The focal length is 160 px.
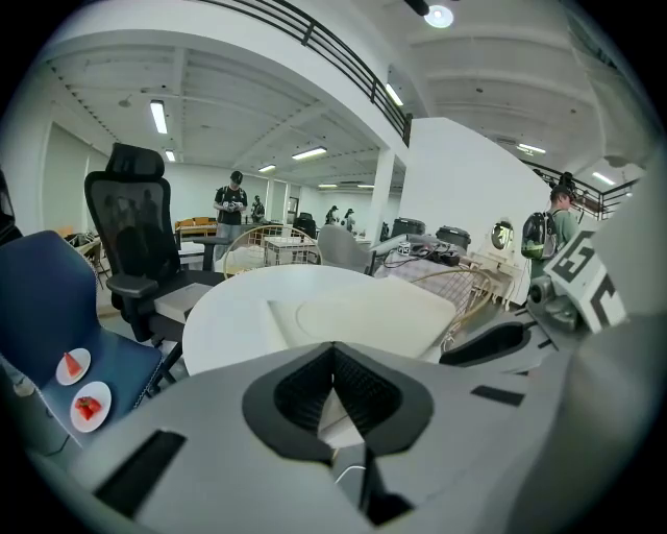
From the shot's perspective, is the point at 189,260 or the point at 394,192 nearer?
the point at 189,260

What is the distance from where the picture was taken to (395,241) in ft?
4.076

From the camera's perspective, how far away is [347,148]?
129.68 inches

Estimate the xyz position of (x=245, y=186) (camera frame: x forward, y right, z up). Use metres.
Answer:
(4.849, -3.106, 2.870)

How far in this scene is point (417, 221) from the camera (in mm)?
2704

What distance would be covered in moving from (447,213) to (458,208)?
0.821 ft

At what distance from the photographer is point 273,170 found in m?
4.888

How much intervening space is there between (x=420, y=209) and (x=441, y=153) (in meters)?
1.393

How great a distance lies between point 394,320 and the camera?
0.586 feet

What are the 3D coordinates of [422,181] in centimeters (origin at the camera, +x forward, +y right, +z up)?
(302.5, 202.5, 190.9)

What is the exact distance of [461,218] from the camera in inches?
104.87

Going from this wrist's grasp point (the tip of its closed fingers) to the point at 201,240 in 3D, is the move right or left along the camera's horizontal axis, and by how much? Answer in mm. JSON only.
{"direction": "left", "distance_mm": 767}

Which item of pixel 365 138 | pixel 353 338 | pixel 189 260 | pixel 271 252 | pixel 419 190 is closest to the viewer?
pixel 353 338

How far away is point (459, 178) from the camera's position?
2.551 m

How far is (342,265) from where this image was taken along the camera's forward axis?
1194mm

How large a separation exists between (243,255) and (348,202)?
425.2cm

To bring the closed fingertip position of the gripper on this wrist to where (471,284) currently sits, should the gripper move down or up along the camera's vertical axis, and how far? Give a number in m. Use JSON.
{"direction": "down", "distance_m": 0.062}

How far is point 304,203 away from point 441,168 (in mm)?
4847

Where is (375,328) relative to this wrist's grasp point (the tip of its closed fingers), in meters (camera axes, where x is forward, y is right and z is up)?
(0.055, 0.040, -0.015)

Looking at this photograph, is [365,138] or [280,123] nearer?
[280,123]

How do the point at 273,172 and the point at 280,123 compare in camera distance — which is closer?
the point at 280,123

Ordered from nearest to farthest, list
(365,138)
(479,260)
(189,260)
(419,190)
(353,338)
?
(353,338), (189,260), (479,260), (365,138), (419,190)

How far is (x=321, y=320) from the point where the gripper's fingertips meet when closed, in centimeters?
6.1

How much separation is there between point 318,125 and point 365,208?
310.2cm

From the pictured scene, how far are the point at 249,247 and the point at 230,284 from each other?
205.5cm

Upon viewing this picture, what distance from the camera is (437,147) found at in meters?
2.663

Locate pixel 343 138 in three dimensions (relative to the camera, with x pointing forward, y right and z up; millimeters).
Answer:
(2815, 229, 2742)
